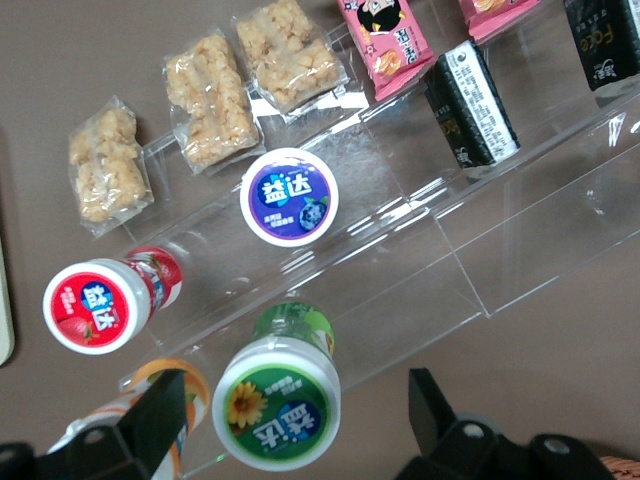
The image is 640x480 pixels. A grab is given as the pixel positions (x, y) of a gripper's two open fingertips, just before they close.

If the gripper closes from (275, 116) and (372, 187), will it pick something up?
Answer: No

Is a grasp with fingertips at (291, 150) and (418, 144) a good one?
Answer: No

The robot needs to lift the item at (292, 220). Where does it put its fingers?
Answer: [[284, 253], [304, 139]]

